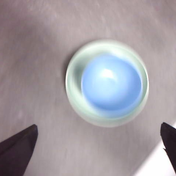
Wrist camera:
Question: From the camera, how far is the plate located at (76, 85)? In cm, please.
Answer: 39.2

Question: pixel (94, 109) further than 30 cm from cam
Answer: yes

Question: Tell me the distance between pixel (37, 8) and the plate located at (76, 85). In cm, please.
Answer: 21.0

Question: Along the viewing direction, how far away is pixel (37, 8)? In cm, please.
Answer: 41.4

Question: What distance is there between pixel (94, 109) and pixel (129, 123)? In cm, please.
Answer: 9.4

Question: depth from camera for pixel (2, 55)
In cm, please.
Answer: 39.5

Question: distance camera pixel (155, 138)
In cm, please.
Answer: 40.6

